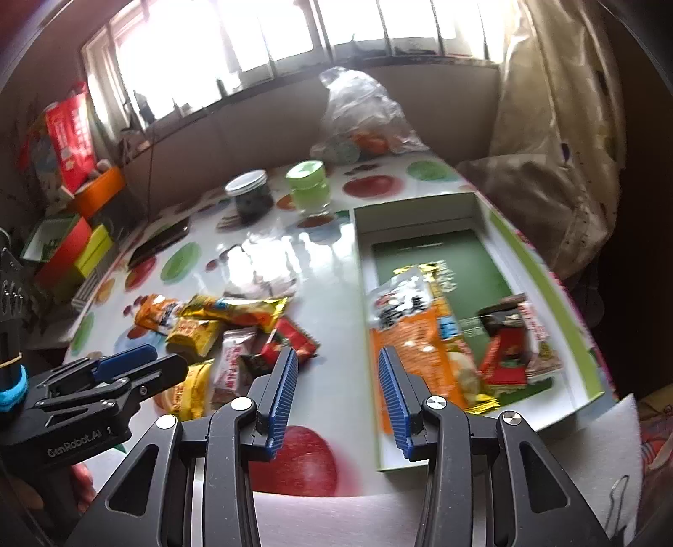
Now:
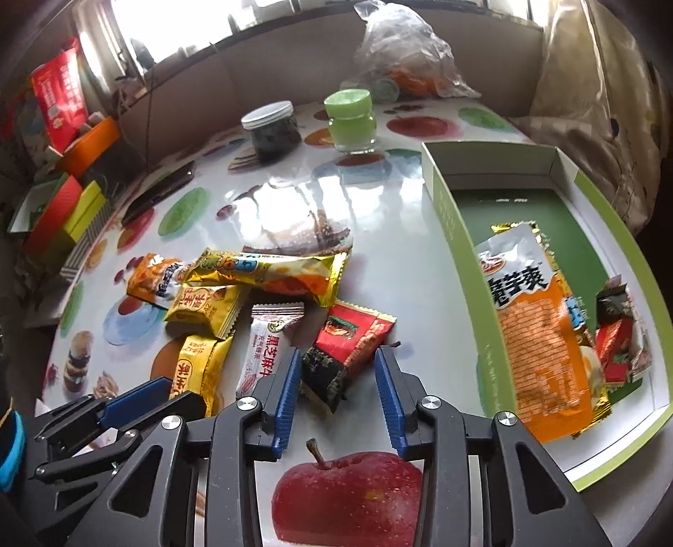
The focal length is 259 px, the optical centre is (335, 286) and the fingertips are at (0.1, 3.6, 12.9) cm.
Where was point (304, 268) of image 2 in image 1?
[257, 308]
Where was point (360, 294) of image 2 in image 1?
[295, 325]
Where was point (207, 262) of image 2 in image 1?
[197, 302]
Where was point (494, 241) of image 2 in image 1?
[393, 281]
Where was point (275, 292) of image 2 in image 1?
[239, 324]
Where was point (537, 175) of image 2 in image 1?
[460, 218]
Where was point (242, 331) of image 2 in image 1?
[217, 352]
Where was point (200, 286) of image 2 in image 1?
[191, 319]
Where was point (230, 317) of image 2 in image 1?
[209, 342]
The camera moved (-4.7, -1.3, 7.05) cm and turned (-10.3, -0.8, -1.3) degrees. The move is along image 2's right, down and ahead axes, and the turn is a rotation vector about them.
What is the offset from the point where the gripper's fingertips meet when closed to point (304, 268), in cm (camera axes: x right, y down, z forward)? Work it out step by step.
Same point in image 1: (257, 308)
Lens distortion: too large to triangulate
Depth by eye ≈ 14.9 cm
Right of the camera = (x − centre x) × depth ÷ focal length = (304 − 335) × 14.9 ÷ 259 = -1.8 cm
Down from the camera = (y − centre y) × depth ÷ focal length = (268 − 286) × 14.9 ÷ 259 = -1.0 cm
From the fingertips = (right, down, depth) − fingertips = (-1.8, -1.0, 14.9) − (0.1, 3.6, 12.9) = (-1.9, -4.6, 2.0) cm
Between the fingers? no
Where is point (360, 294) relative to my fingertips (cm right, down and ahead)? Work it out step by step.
Same point in image 1: (295, 325)
Lens distortion: small
With the camera's turn undone = (295, 325) rotated by (10.3, 0.8, 1.3) degrees = (299, 277)
Shift in x = 299 − 360 = -61 px
Pixels from centre = 299 − 335 = -36 px
Depth = (focal length × move right − pixels from centre × move ahead) ÷ shift = (259 × (-4.7) − (-36) × 7.05) ÷ (-61) = (-1217.3 − (-253.8)) ÷ (-61) = -963.5 ÷ (-61) = 15.8 cm
Right of the camera = (x − centre x) × depth ÷ focal length = (360 − 335) × 15.8 ÷ 259 = 1.5 cm
Down from the camera = (y − centre y) × depth ÷ focal length = (294 − 286) × 15.8 ÷ 259 = 0.5 cm
From the fingertips = (right, down, depth) − fingertips = (1.5, 0.5, 15.8) − (0.1, 3.6, 12.9) = (1.4, -3.1, 2.9) cm
Between the fingers? no
